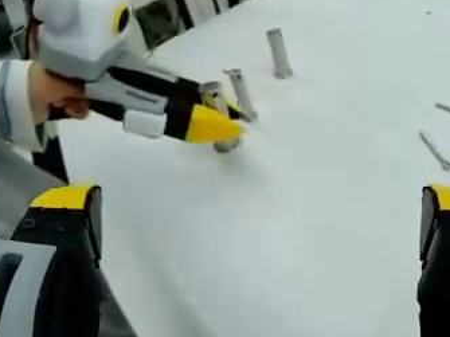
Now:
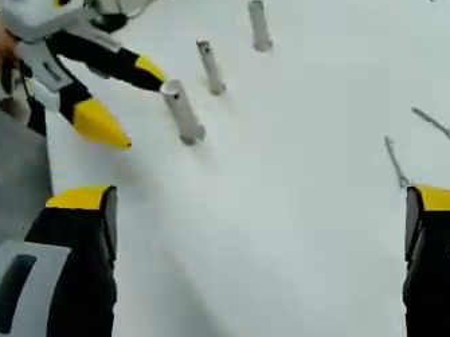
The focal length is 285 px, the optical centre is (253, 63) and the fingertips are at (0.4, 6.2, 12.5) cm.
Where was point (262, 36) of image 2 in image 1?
[282, 64]
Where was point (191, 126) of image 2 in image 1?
[230, 149]
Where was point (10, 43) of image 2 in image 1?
[56, 86]
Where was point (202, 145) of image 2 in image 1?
[240, 164]
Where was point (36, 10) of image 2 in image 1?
[94, 41]
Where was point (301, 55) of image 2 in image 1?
[323, 75]
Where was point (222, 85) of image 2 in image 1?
[253, 112]
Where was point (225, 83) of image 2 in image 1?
[255, 110]
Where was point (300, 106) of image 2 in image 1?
[333, 119]
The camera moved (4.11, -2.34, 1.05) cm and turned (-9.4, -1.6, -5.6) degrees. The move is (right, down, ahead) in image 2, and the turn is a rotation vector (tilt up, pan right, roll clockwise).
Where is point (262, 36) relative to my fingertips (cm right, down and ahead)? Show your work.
Same point in image 1: (282, 64)
Lens distortion: small
Without the rotation = (282, 64) rotated by (9.4, 1.6, 5.6) degrees = (293, 20)
Shift in x = 293 - 262 = 31 px
Pixels from centre = 293 - 253 = 40 px
Depth = (focal length * move right - pixels from centre * move ahead) / shift = (285 * 4.11 - 40 * 1.05) / 31 = (1171.35 - 42) / 31 = 1129.35 / 31 = 36.4 cm
Right of the camera = (x - centre x) * depth / focal length = (262 - 253) * 36.4 / 285 = 1.1 cm
Down from the camera = (y - centre y) * depth / focal length = (36 - 63) * 36.4 / 285 = -3.4 cm
Offset = (right, down, depth) - fingertips = (1.1, -3.4, 36.4) - (0.4, 6.2, 12.5) = (0.7, -9.6, 23.9) cm
Between the fingers? no
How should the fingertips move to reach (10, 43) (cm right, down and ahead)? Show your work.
Same point in image 1: (56, 86)
Lens distortion: too large to triangulate
Estimated depth ~ 19.4 cm
Right of the camera ~ -22.9 cm
Down from the camera ~ -1.9 cm
Offset = (right, down, depth) - fingertips = (-22.9, -1.9, 19.4) - (0.4, 6.2, 12.5) = (-23.3, -8.1, 6.9) cm
Between the fingers? no
